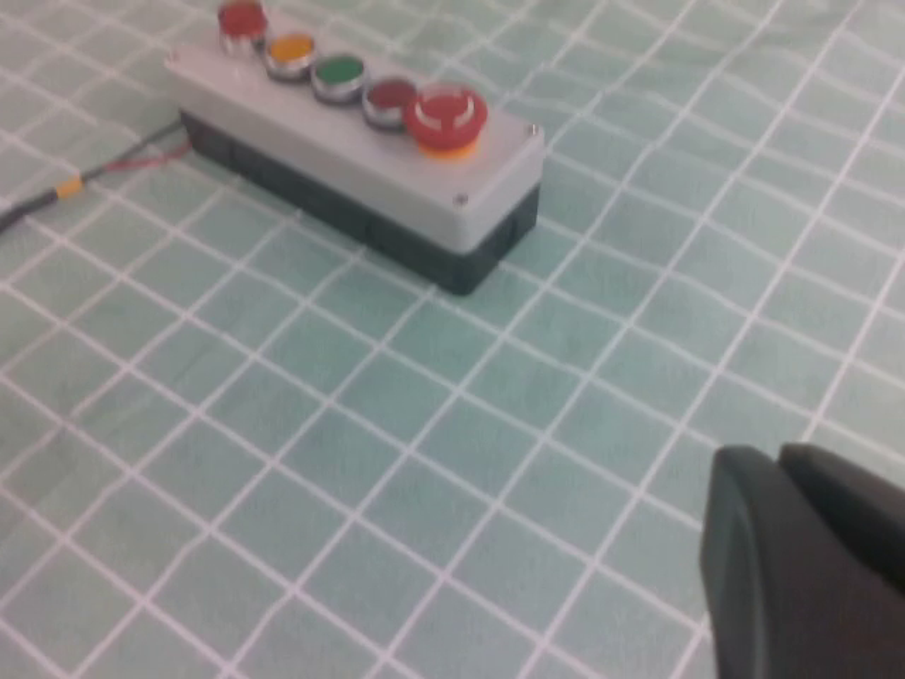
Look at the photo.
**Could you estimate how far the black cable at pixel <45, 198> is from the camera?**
About 19.2 inches.

